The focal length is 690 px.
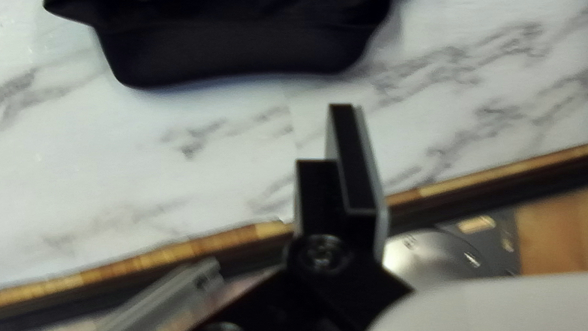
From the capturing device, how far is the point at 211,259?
20.44 inches

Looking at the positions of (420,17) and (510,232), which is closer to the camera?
(420,17)

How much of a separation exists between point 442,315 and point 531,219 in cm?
53.4

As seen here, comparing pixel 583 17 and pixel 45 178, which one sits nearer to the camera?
pixel 45 178

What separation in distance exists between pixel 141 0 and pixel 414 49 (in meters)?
0.20

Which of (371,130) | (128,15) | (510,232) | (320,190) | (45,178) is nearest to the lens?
(320,190)

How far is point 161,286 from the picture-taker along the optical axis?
0.49 m

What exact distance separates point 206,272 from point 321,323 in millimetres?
415

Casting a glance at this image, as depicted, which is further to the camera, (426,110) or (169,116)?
(426,110)

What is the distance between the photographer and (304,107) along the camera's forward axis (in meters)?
0.51

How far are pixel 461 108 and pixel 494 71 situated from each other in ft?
0.12

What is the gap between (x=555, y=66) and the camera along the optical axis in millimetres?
544

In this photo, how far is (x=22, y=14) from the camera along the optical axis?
1.480 feet

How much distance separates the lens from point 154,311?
1.528ft

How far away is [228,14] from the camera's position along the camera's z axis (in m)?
0.46

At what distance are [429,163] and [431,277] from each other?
3.66 inches

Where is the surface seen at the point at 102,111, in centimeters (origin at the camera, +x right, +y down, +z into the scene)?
(-13.6, -3.8, 48.0)

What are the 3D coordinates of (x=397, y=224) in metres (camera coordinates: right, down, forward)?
(0.080, 0.045, 0.542)

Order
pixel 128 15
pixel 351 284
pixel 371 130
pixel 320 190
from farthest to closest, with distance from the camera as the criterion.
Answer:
pixel 371 130 > pixel 128 15 > pixel 320 190 > pixel 351 284

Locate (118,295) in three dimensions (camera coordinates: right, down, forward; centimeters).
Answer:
(-13.1, 9.6, 51.5)

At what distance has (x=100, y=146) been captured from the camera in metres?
0.49

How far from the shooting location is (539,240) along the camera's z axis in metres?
0.59

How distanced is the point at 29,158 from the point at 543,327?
457mm
